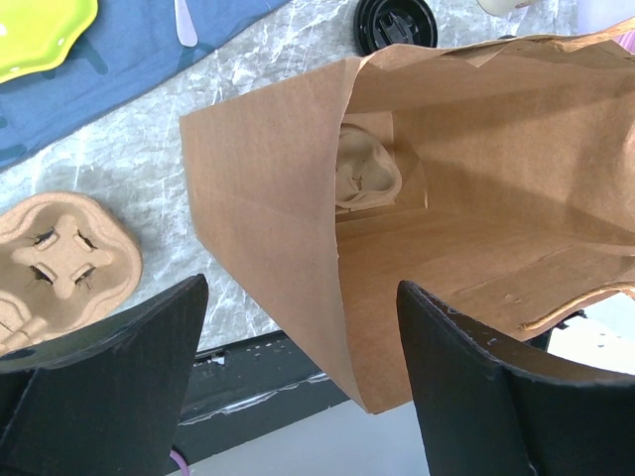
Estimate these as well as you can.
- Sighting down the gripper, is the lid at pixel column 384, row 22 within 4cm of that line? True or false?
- False
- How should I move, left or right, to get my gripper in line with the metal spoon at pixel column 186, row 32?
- Left
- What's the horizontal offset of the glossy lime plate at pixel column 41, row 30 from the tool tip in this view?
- Left 21.6cm
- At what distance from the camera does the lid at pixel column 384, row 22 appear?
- 43.3cm
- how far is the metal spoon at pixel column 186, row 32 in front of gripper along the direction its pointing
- 29.9cm
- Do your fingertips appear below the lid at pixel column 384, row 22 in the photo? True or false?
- True
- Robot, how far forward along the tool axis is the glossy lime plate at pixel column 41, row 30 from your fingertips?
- 23.9cm
